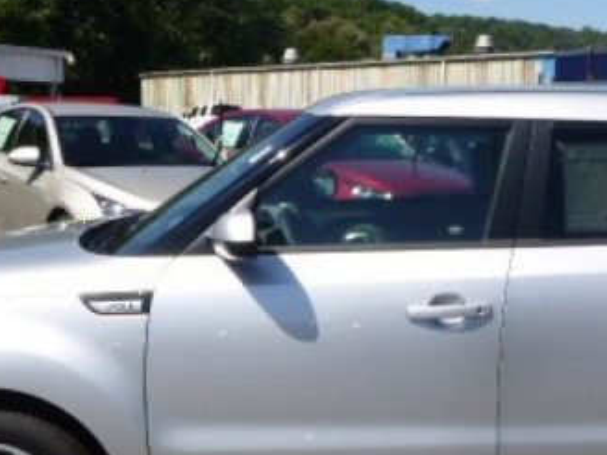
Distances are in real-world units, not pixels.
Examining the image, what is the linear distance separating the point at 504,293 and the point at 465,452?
52 centimetres

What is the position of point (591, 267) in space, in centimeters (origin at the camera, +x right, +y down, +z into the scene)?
(93, 13, 361)

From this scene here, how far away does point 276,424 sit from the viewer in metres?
3.70

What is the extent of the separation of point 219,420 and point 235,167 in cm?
87

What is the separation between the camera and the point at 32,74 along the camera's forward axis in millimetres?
49954

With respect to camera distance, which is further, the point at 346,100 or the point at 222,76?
the point at 222,76

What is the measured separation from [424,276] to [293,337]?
0.46 meters

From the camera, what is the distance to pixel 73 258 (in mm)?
3945

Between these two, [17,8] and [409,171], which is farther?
[17,8]

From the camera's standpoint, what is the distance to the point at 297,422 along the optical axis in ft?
12.1

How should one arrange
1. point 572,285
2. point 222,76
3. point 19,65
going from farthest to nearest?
1. point 19,65
2. point 222,76
3. point 572,285

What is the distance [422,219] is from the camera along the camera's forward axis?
3.79 metres

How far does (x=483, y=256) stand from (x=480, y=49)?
32.6 metres

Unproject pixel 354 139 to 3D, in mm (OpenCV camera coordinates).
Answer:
(177, -305, 3901)

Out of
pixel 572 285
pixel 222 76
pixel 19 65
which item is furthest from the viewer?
pixel 19 65

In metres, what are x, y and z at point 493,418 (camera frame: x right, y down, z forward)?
(0.61, 0.61, 3.63)

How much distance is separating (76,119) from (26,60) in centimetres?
4086

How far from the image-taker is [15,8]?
167 ft

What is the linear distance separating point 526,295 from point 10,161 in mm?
7036

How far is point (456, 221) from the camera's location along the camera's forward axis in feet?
12.3

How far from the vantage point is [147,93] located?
43.5 m

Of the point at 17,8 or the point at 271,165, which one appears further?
the point at 17,8

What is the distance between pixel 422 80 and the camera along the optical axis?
29.7 m
